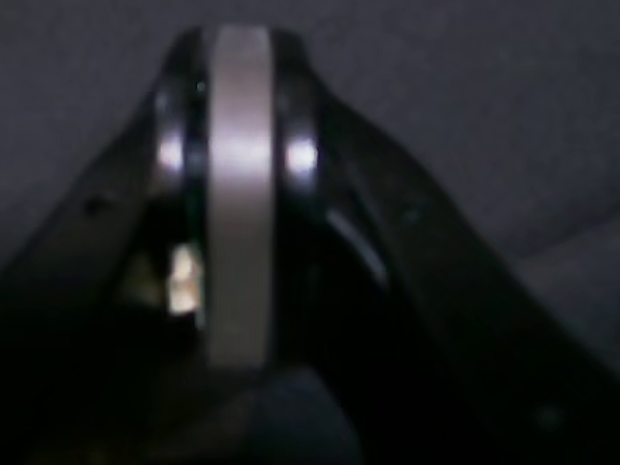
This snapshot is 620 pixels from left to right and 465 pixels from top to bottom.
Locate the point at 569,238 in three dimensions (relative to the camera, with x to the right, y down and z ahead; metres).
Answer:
(0.071, 0.001, 0.219)

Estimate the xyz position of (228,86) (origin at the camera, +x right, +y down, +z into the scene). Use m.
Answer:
(-0.010, -0.018, 0.096)

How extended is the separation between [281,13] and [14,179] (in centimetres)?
8.8

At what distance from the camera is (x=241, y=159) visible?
92 mm

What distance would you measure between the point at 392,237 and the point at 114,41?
5.94 inches

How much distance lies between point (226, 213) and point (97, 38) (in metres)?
0.133

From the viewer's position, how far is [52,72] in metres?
0.207

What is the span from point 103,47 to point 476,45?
102mm

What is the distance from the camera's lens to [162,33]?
0.674 ft

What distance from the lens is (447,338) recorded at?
6.7cm

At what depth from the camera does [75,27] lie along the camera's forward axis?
0.204 meters

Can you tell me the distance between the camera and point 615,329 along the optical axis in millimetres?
224

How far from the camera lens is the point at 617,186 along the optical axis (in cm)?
21.7

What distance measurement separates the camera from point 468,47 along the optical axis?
208 mm

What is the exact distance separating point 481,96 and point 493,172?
2.1cm

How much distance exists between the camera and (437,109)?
8.32 inches

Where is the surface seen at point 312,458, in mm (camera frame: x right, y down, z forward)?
(0, 63, 227)
